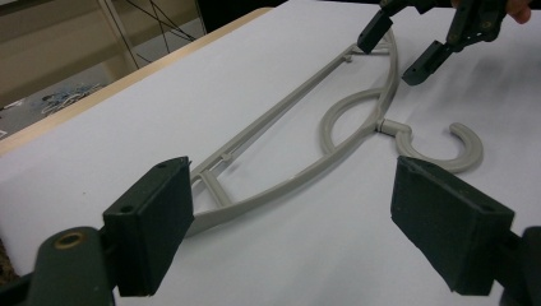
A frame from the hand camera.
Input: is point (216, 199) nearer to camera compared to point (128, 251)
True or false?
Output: False.
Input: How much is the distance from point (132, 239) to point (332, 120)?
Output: Approximately 25 centimeters.
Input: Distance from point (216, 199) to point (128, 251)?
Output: Approximately 16 centimeters.
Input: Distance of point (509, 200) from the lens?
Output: Approximately 20 centimeters.
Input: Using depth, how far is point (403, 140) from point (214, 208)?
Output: Approximately 17 centimeters.
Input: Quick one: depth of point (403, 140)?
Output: Approximately 24 centimeters.
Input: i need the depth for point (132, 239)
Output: Approximately 7 centimeters.
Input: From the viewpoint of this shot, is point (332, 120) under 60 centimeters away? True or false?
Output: True.
